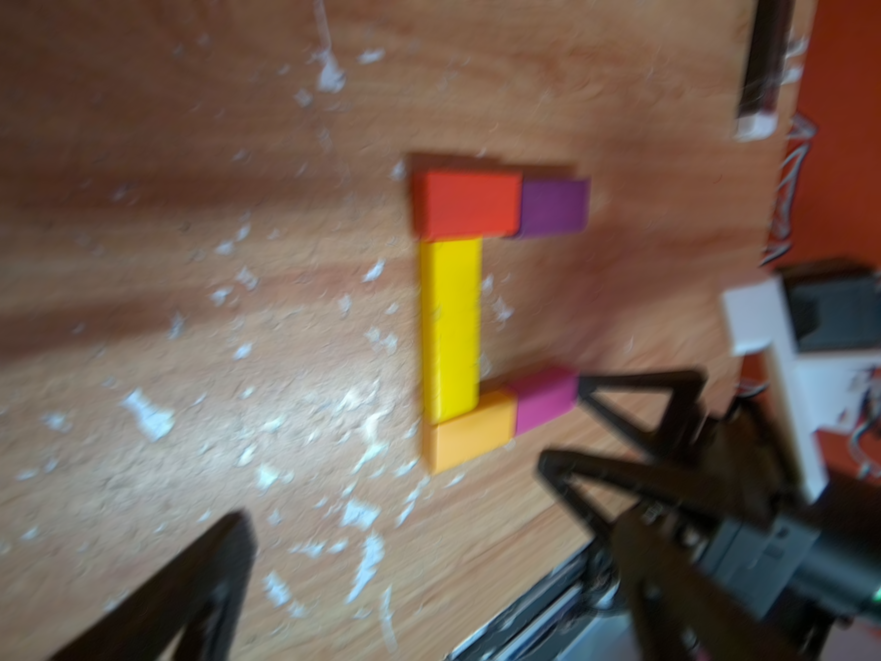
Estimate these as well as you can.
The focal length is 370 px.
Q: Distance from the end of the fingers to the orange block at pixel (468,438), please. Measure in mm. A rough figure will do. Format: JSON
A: {"result_mm": 121}
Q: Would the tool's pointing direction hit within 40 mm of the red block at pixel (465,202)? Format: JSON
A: {"result": false}
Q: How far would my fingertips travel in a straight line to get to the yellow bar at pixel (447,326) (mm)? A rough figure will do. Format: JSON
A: {"result_mm": 106}
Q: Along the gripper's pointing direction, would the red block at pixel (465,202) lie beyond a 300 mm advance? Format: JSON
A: {"result": false}
